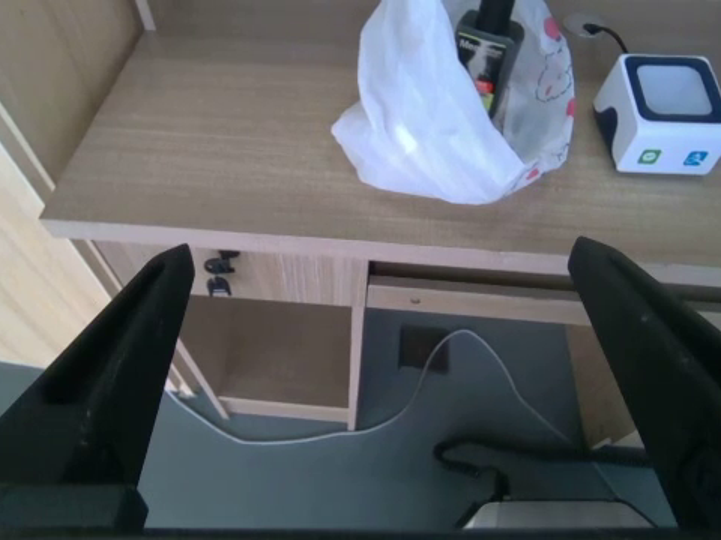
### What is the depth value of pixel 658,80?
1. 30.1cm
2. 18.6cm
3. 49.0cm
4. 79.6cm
3

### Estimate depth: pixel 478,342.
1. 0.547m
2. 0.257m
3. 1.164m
3

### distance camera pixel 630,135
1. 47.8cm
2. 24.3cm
1

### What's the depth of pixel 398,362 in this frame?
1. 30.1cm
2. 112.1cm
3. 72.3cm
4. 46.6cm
2

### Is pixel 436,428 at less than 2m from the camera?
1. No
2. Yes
2

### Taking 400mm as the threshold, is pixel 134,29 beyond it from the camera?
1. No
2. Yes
2

